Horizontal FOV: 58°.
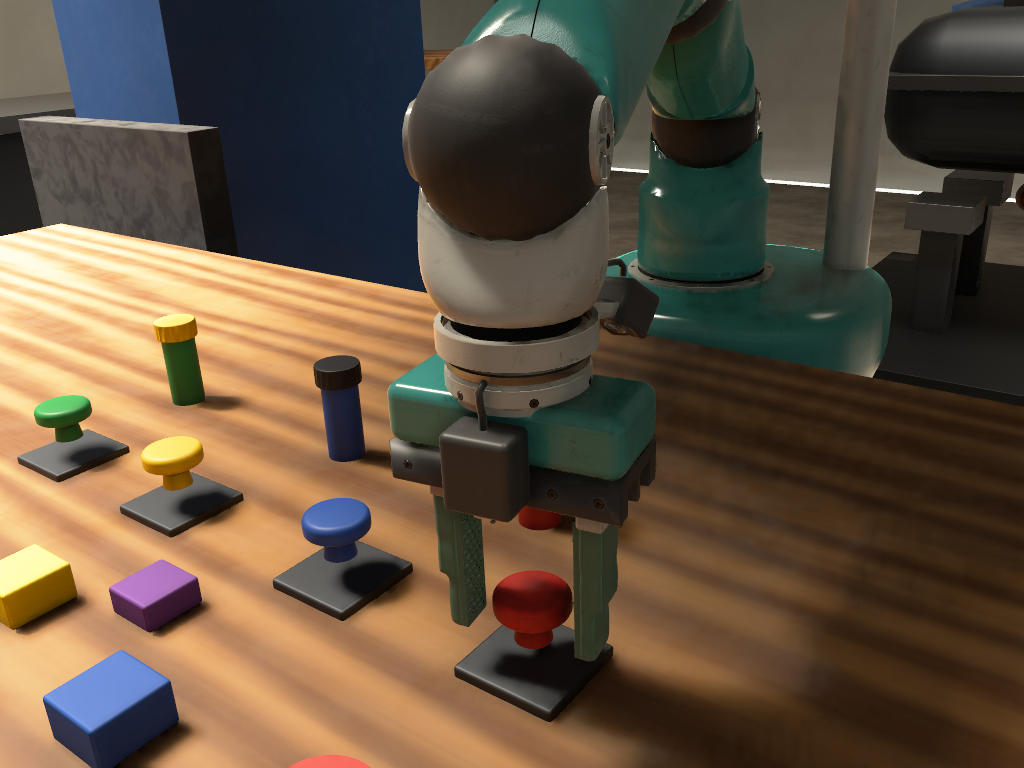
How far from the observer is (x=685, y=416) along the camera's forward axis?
0.746m

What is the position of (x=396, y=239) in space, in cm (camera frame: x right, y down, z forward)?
(-28.3, -35.5, 225.3)

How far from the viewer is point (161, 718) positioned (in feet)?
1.428

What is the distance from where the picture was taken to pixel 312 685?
466mm

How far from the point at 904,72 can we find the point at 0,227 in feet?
8.706

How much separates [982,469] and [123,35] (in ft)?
5.512

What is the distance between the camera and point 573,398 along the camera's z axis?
37.9 centimetres

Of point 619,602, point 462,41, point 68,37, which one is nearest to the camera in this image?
point 619,602

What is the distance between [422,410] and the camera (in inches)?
15.65

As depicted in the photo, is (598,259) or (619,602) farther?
(619,602)

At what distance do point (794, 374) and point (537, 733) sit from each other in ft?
1.604

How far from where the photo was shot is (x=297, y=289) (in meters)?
1.130

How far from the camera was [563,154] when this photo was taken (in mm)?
328

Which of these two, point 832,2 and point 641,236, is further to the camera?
point 832,2

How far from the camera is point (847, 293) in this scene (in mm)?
1012

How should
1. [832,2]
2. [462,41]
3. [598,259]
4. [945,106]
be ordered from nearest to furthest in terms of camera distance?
[598,259] → [945,106] → [832,2] → [462,41]

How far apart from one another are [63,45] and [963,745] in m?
2.012

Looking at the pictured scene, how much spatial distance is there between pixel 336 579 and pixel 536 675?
0.479 ft

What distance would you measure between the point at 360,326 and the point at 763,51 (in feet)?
18.106

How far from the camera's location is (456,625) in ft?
1.662

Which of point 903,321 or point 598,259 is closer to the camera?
point 598,259

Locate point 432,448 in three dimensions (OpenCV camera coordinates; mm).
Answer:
(-35, 28, 404)

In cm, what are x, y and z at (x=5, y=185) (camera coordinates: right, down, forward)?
(-149.7, -58.7, 271.3)
